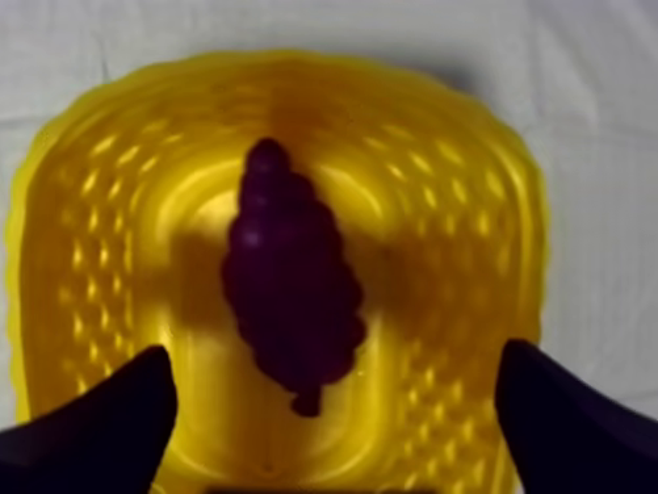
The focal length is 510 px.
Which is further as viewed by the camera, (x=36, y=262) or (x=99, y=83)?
(x=99, y=83)

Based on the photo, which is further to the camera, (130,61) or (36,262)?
(130,61)

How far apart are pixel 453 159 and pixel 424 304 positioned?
0.262 feet

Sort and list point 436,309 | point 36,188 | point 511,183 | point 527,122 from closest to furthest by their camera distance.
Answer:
1. point 36,188
2. point 511,183
3. point 436,309
4. point 527,122

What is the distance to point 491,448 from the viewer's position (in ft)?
0.624

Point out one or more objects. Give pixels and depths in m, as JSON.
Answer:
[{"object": "yellow basket", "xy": [72, 197], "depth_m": 0.160}]

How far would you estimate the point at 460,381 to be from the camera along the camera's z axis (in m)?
0.215

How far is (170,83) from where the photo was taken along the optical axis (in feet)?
0.468

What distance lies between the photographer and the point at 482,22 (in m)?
0.255

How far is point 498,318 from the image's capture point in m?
0.190

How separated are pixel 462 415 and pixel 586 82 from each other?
0.666ft

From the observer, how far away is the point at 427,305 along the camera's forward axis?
23.8cm

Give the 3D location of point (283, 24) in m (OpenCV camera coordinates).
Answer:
(-0.025, -0.115, 0.247)

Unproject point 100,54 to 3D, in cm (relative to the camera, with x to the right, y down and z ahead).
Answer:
(-12.3, -10.2, 23.9)

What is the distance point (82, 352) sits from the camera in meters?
0.173

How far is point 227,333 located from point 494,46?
0.209 meters

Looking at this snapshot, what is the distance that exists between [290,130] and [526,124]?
0.441ft

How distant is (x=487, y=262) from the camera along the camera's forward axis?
0.195 meters
